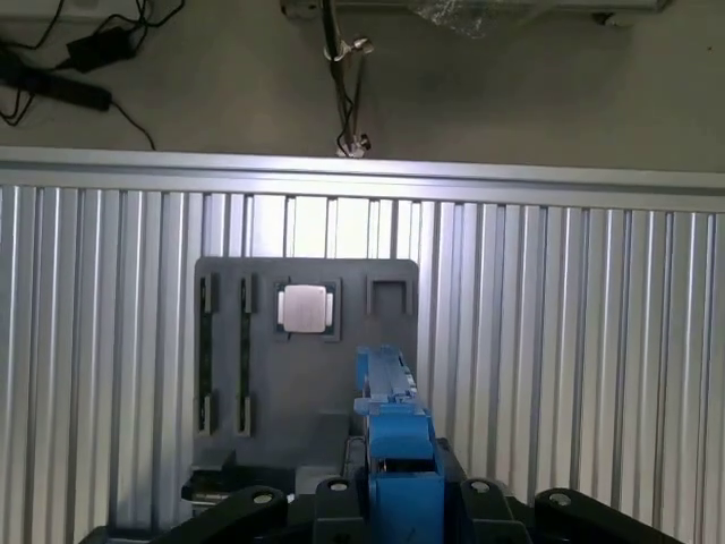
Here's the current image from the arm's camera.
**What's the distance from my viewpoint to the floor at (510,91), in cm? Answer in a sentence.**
From the lens, the floor at (510,91) is about 129.1 centimeters away.

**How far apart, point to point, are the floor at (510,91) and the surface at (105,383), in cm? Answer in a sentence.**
The segment joining the floor at (510,91) and the surface at (105,383) has a length of 127.7 centimeters.

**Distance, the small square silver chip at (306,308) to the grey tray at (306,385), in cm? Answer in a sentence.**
A straight line from the small square silver chip at (306,308) to the grey tray at (306,385) would be 7.3 centimeters long.

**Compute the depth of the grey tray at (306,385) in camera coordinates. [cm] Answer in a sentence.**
The grey tray at (306,385) appears at a camera distance of 40.9 centimeters.

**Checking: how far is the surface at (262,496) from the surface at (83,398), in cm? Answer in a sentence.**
distance from the surface at (262,496) to the surface at (83,398) is roughly 40.9 centimeters

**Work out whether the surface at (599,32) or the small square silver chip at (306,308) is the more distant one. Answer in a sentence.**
Of the surface at (599,32) and the small square silver chip at (306,308), the more distant from the viewpoint is the surface at (599,32).

